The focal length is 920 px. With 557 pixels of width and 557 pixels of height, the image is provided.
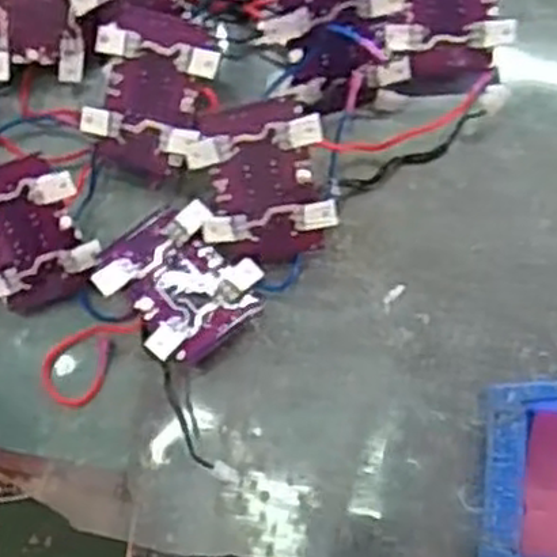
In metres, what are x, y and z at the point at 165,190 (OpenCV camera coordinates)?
(-0.080, -0.061, 0.653)

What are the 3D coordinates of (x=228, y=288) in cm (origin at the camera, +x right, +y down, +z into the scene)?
(-3.2, 0.7, 59.3)

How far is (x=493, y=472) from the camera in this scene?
22.11 inches

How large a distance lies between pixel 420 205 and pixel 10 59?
0.976 feet

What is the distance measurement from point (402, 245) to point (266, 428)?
15.2cm

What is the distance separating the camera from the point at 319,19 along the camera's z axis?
23.23 inches

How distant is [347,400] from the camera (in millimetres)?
601

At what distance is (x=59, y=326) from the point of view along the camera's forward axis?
2.058 ft

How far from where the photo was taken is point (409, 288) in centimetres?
61.7

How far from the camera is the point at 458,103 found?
2.075ft

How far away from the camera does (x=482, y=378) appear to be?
60.0 cm

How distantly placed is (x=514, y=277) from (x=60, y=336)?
1.002ft

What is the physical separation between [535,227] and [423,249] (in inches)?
2.91

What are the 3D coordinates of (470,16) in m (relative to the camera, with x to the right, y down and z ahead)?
(0.124, -0.168, 0.620)

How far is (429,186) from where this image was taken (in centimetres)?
63.1

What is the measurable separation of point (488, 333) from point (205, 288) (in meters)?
0.19

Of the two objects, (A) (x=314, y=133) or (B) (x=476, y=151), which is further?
(B) (x=476, y=151)

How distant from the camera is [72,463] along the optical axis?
615mm

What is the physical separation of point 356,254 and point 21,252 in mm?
223
